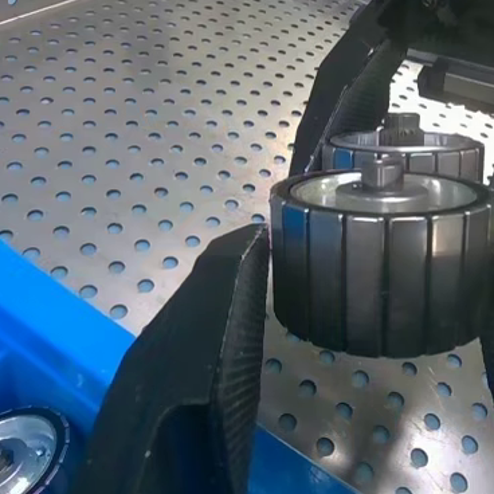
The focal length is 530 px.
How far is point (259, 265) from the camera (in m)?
0.10
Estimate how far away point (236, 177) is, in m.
0.27
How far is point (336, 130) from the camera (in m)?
0.13
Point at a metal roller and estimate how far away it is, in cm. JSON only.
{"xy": [384, 247], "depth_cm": 8.5}
